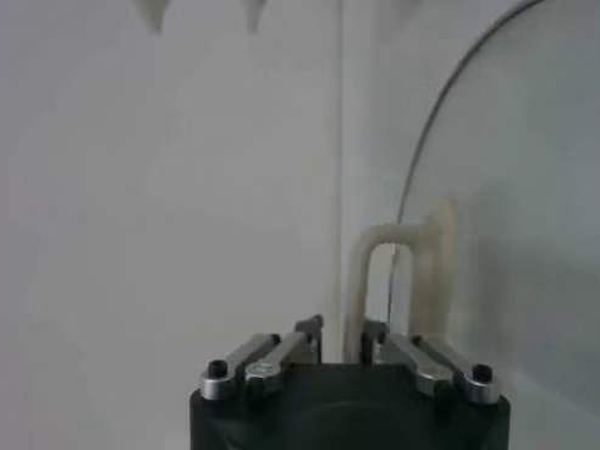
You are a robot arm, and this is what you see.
In this image, the depth of the spot at pixel column 540, row 256 is roughly 19.9 cm.
The camera sees the spot at pixel column 220, row 276 at a depth of 54.5 cm.
Of the spot at pixel column 209, row 188 and the spot at pixel column 540, row 412, the more distant from the viewpoint is the spot at pixel column 209, row 188.
The camera sees the spot at pixel column 241, row 137 at a depth of 54.7 cm.
The camera sees the spot at pixel column 329, row 92 at a depth of 54.8 cm.
